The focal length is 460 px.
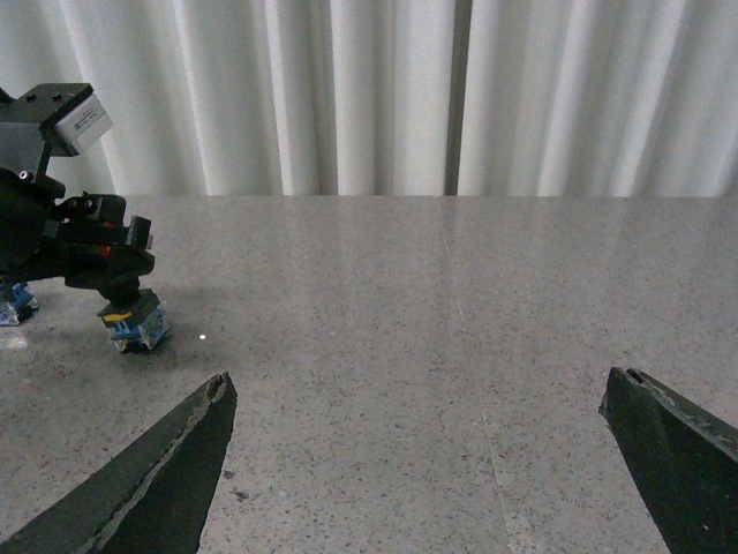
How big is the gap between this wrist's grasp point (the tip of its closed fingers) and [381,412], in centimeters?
21.9

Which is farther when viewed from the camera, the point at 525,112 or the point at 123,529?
the point at 525,112

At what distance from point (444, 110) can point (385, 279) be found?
0.988ft

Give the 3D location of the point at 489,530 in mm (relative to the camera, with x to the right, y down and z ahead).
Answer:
(63, 130, 238)

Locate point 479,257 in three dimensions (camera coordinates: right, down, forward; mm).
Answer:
(120, -27, 503)

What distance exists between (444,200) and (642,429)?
1.943 ft

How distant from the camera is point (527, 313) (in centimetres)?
40.9

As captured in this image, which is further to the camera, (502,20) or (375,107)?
(375,107)

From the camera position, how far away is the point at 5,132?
25.7 cm

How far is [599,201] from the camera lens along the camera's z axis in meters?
0.655

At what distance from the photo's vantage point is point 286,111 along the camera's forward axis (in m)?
0.633

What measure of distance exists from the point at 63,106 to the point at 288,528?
10.53 inches

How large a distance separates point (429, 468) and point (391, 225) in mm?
361

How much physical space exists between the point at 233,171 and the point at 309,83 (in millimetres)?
172

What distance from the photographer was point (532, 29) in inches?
22.99

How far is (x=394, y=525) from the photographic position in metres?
0.241

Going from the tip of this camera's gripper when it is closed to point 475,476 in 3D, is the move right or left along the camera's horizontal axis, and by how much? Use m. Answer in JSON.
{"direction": "right", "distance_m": 0.054}

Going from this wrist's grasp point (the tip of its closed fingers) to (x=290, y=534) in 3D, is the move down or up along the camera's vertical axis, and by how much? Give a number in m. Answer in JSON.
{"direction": "down", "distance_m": 0.109}

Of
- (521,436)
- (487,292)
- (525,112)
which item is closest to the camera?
(521,436)

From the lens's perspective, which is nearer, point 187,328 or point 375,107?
point 187,328

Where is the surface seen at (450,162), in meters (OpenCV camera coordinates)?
(0.120, -0.179, 0.683)

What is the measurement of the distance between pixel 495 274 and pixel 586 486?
24.7 centimetres

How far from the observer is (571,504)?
24.9cm

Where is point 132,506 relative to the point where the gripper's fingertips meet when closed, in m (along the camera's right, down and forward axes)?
(-0.041, 0.009, -0.037)

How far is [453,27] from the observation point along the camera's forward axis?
576 mm

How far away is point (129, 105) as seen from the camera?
0.642 m

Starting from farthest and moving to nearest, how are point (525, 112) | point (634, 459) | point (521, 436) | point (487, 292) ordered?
point (525, 112)
point (487, 292)
point (521, 436)
point (634, 459)
